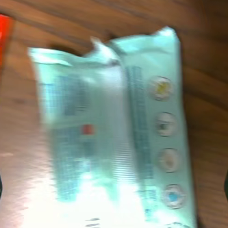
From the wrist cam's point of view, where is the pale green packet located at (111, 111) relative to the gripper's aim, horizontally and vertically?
right by 0.1 cm, up by 1.6 cm

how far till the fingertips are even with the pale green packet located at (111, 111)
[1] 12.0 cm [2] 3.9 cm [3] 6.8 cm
[2] 3.9 cm

